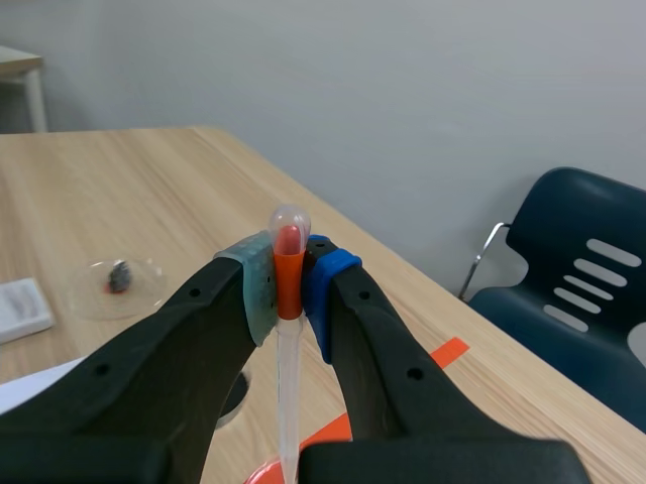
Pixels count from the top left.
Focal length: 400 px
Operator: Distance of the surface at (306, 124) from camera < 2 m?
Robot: Yes
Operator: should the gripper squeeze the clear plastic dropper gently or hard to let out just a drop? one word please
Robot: gently
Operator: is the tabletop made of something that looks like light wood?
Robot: yes, it looks like light wood
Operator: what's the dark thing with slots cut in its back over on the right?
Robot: it's a dark blue plastic chair.
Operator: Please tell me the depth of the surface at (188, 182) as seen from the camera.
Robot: 0.619 m
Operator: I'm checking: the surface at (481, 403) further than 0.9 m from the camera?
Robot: No
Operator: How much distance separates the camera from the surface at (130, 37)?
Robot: 0.989 m
